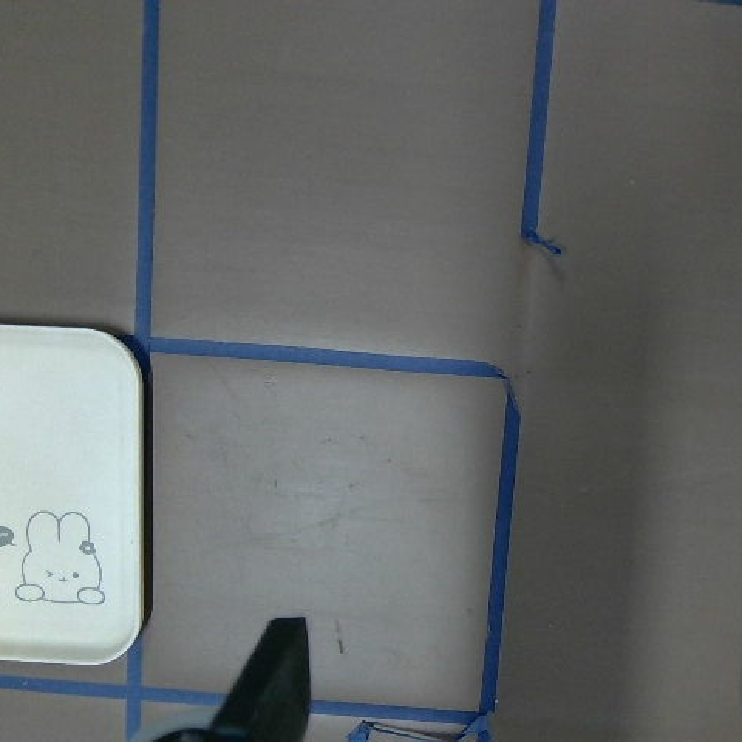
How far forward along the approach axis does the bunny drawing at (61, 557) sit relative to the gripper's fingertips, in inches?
I'd say 11.9 inches.
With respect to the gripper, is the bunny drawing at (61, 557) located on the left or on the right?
My answer: left.
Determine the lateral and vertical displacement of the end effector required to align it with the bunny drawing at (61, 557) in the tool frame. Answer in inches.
It's 11.4 inches left and 3.9 inches down.
